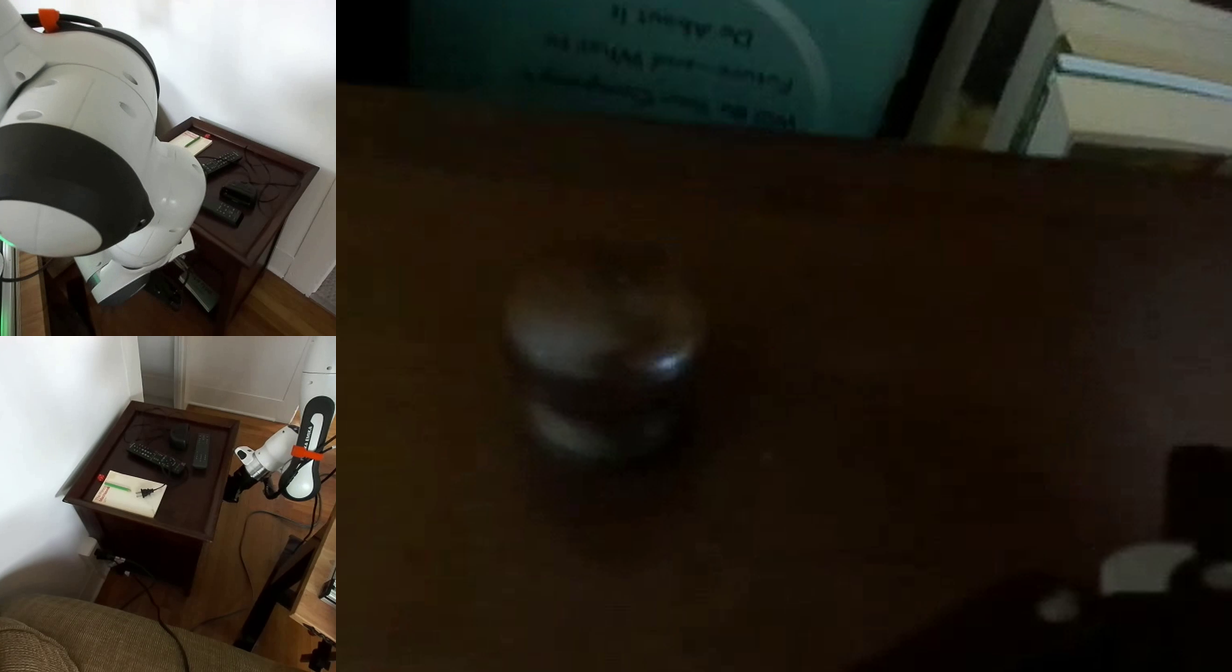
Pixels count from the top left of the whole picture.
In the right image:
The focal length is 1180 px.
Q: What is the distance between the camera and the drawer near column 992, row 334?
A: around 19.9 centimetres
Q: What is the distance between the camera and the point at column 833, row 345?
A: around 19.4 centimetres
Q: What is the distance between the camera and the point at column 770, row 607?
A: around 16.1 centimetres
